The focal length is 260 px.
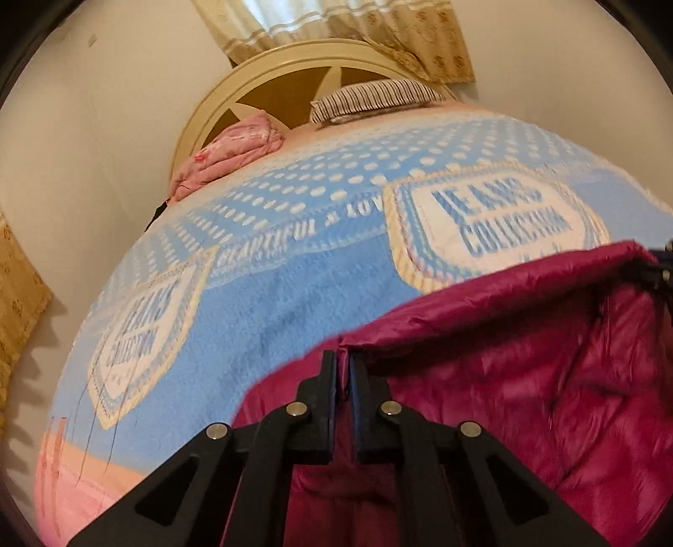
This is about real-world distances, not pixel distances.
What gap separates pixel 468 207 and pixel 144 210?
2053mm

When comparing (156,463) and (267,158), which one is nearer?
(156,463)

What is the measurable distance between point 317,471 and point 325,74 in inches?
62.24

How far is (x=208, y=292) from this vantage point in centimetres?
32.5

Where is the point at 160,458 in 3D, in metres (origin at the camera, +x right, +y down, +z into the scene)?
(-0.176, 0.165, 0.167)

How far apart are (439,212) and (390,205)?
7.3cm

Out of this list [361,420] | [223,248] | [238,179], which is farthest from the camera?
[238,179]

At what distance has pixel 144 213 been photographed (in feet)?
4.830

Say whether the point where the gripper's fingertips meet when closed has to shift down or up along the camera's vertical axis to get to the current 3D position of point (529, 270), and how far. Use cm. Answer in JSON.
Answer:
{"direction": "up", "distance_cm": 4.6}

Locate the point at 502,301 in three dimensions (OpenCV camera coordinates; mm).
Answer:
(92, 7, 125)

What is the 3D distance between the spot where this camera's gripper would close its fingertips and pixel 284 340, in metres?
0.113

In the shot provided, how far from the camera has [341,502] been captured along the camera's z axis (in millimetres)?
103

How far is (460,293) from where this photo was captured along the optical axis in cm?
13.1

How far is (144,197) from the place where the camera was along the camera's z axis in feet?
4.572

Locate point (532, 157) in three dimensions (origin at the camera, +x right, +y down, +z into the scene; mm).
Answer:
(398, -272, 370)

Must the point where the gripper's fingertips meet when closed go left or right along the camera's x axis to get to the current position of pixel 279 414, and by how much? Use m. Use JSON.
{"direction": "left", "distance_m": 0.018}

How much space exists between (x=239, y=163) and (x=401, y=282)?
3.188ft

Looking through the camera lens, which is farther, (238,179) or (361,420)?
(238,179)

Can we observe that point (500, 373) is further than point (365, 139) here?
No

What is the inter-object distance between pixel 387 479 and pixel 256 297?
0.234m

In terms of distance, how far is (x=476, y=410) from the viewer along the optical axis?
0.411 ft

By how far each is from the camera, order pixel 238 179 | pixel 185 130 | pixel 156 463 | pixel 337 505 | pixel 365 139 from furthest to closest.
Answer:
pixel 185 130 > pixel 238 179 > pixel 365 139 > pixel 156 463 > pixel 337 505

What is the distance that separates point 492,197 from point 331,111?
98.9 centimetres

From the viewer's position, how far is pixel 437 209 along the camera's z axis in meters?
0.313

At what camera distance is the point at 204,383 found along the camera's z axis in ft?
0.718

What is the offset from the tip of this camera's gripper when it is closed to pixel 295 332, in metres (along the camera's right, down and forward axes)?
(-0.040, 0.005, 0.104)

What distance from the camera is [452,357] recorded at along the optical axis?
13.7 centimetres
